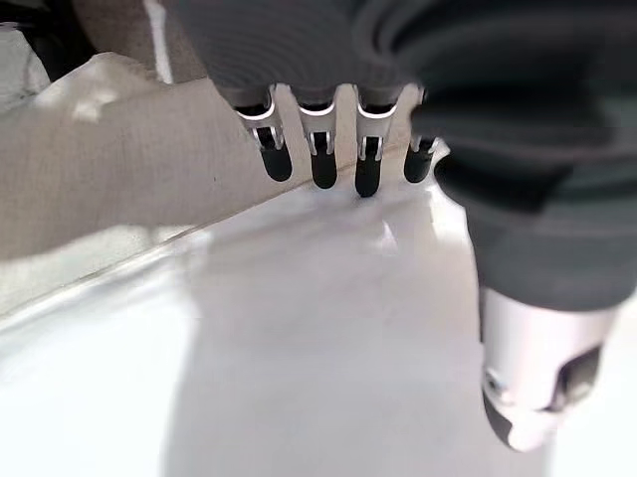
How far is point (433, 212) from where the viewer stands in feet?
0.648

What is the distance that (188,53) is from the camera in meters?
0.528

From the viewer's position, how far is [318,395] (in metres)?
0.164

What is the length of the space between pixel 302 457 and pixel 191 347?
77 millimetres

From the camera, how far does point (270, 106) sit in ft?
0.431

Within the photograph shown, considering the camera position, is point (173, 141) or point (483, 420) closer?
point (483, 420)

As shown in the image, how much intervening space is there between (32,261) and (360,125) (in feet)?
0.886

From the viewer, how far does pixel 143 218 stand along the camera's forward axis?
260mm

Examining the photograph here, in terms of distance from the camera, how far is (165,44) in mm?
524

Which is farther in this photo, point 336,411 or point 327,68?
point 336,411

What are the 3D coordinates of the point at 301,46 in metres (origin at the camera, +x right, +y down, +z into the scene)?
(-0.005, -0.047, 0.070)

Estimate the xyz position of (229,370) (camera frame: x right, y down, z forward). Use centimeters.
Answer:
(-4.9, 5.8, 15.9)

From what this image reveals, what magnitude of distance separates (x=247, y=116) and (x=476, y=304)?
0.154 m

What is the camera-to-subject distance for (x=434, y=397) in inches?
6.49

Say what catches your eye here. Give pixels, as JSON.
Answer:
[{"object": "beige bed-base cover", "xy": [118, 160]}]

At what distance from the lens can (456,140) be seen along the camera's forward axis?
61mm

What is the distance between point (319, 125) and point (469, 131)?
108 mm

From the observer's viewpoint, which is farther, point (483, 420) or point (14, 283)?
point (14, 283)
